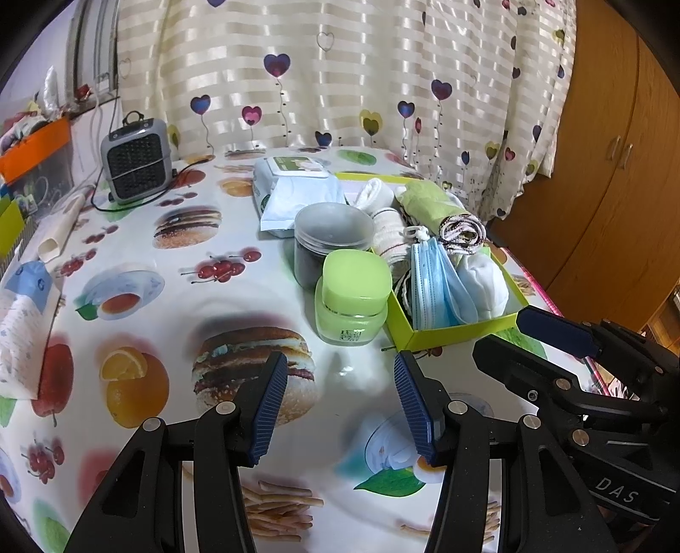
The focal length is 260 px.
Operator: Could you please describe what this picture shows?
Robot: The picture shows a black gripper in front of a table with a printed cover, on which there are two jars, a yellow-green box of cloth items and face masks, and a small grey appliance, with a curtain and a wooden cupboard behind.
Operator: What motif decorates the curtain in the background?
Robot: Colourful heart-shaped balloons
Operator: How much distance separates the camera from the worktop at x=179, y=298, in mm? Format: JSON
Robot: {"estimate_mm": 212}
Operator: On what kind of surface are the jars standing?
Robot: They are standing on a table with a glossy white cover printed with food.
